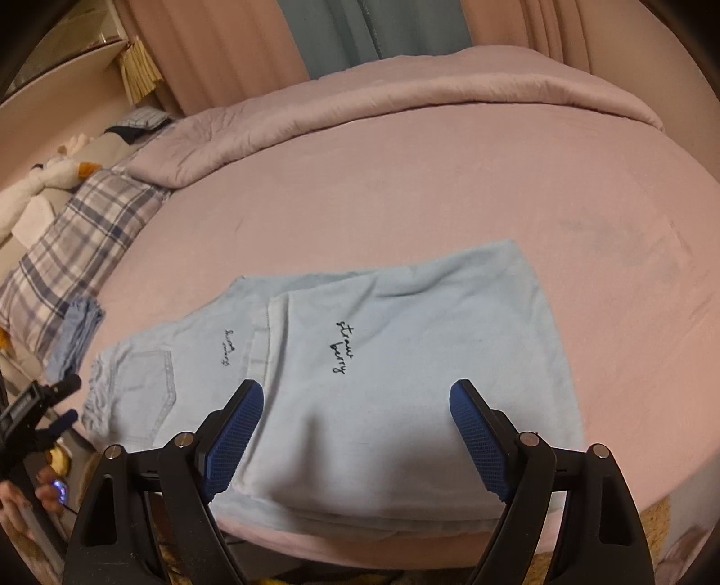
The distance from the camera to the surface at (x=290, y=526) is 0.124 metres.
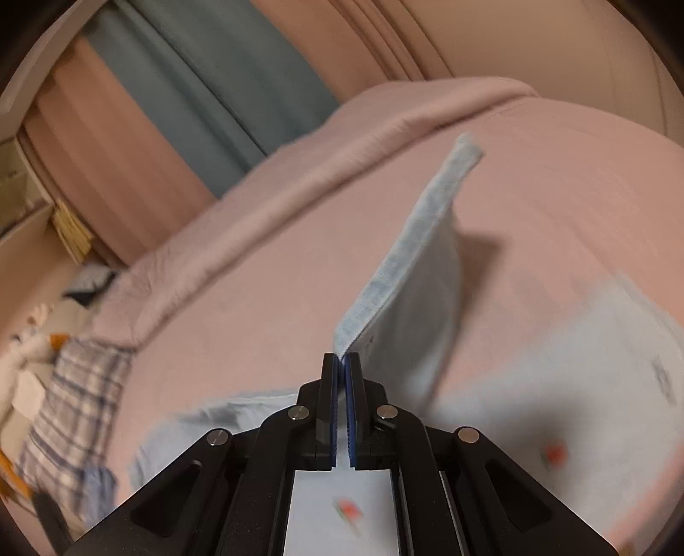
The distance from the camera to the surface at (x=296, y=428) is 0.073 metres.
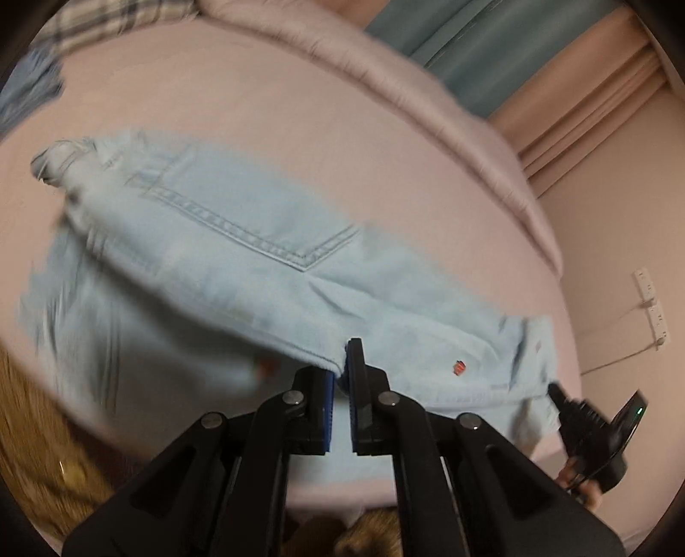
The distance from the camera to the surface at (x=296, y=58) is 0.411 metres.
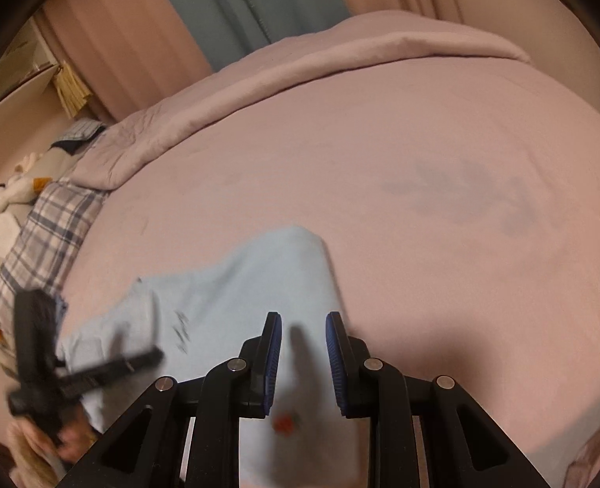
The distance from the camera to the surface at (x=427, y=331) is 0.128 metres.
